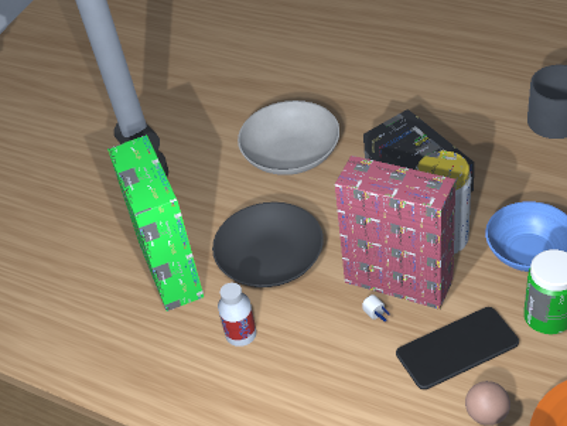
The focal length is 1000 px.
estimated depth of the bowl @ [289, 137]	1.7 m
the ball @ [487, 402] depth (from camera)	1.3 m
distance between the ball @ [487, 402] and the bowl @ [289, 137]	0.6 m
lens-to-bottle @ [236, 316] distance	1.4 m
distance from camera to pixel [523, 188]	1.6 m
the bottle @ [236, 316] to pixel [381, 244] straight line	0.2 m
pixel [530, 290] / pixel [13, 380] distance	0.8 m
